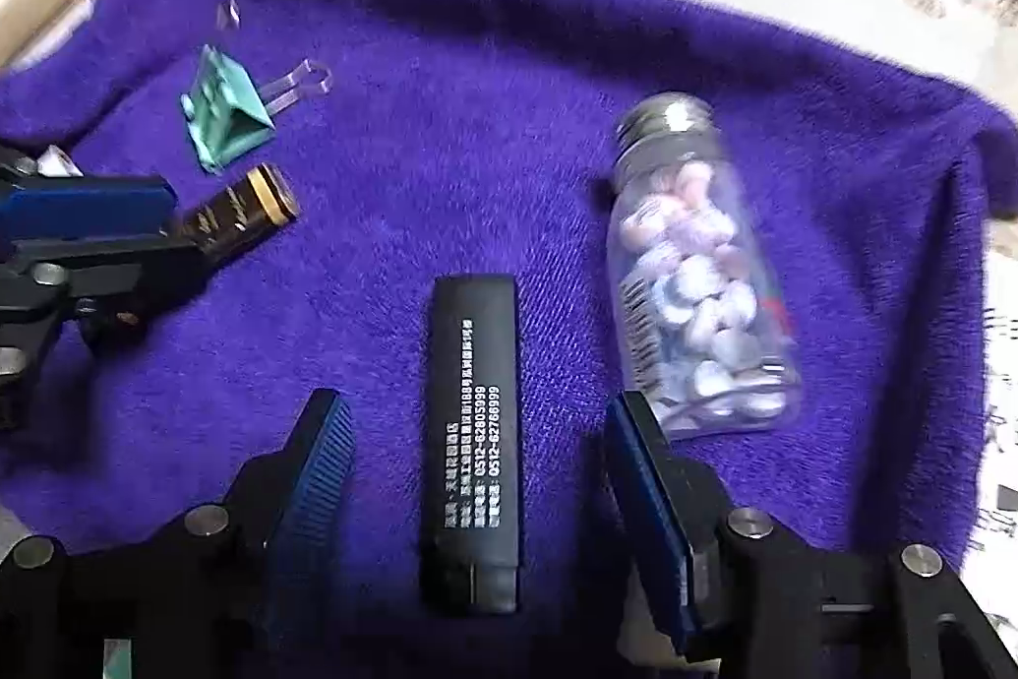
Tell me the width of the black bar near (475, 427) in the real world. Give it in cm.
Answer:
2
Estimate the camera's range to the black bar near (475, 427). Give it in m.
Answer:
0.13
